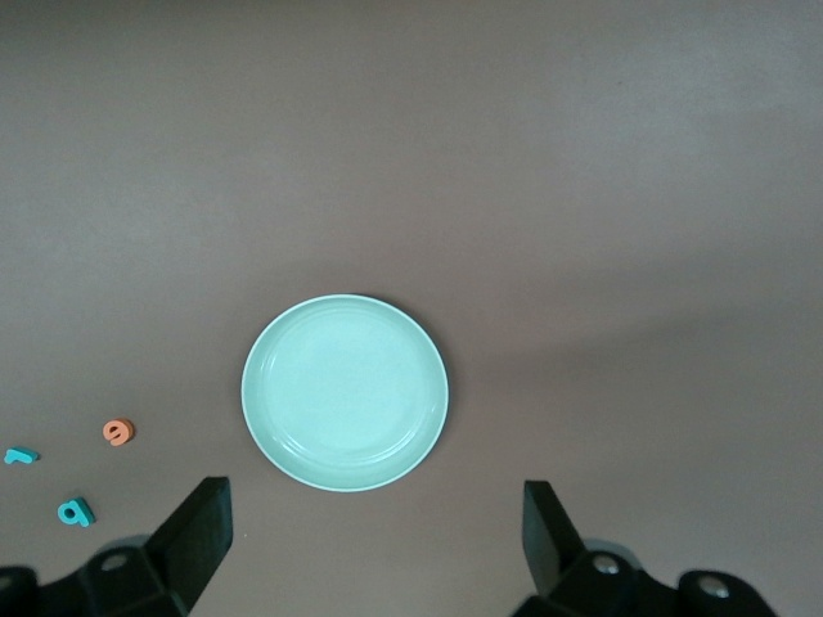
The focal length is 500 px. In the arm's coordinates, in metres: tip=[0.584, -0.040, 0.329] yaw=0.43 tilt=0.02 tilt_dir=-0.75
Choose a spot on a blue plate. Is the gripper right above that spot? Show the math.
Blue plate: at (343, 388)
Spot straight below the gripper: (396, 326)
Error right in the picture: about -0.054 m
Error up in the picture: about -0.063 m
Picture right, in the arm's axes = (cos(yaw), sin(yaw)) = (cos(0.43), sin(0.43)) = (0.909, 0.417)
Picture up, in the arm's axes = (-sin(yaw), cos(yaw)) = (-0.417, 0.909)
Move = error right * picture right + error up * picture up = -0.054 * (0.909, 0.417) + (-0.063) * (-0.417, 0.909) = (-0.023, -0.080) m
Target = tip + move = (0.584, -0.040) + (-0.023, -0.080) = (0.561, -0.120) m
Distance to move = sqrt((-0.023)^2 + (-0.080)^2) = 0.083 m
Lined up (within 0.02 m)? 0.083 >= 0.02, so no
